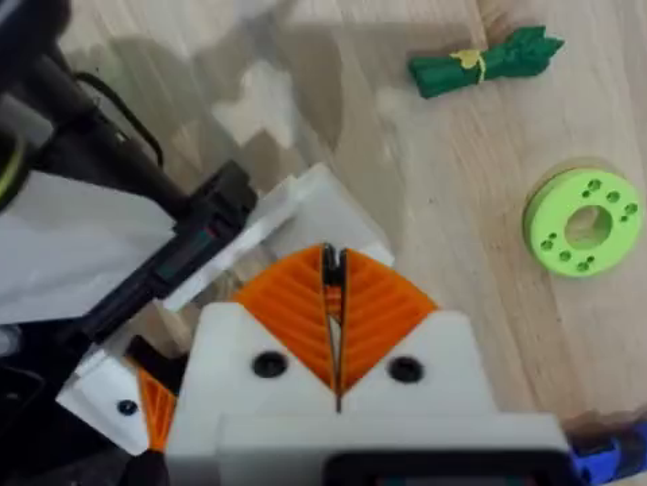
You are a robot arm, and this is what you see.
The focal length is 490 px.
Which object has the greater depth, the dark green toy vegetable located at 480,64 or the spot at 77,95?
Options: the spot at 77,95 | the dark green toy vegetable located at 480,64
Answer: the dark green toy vegetable located at 480,64
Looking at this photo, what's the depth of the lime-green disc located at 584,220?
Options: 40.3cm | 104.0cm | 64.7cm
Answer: 40.3cm
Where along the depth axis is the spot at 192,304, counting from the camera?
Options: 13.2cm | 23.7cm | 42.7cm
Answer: 42.7cm
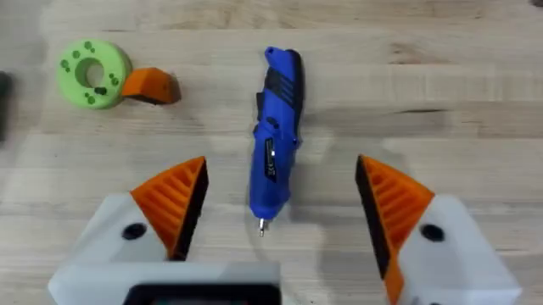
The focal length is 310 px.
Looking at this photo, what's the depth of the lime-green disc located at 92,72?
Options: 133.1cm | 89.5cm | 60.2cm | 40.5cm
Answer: 40.5cm
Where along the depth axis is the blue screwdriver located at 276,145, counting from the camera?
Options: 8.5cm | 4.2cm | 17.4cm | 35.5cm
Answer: 35.5cm
